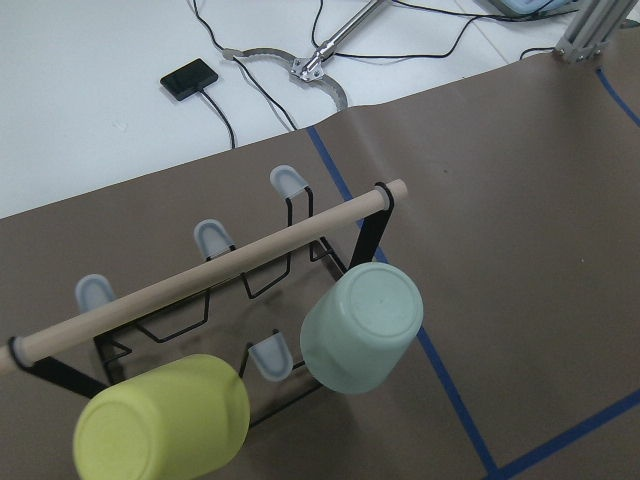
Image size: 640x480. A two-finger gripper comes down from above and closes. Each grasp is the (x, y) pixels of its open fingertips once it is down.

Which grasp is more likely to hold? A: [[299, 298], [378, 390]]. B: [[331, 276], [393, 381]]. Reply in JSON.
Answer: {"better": "B", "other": "slips"}

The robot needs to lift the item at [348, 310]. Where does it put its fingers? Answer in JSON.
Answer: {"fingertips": [[308, 297], [417, 361]]}

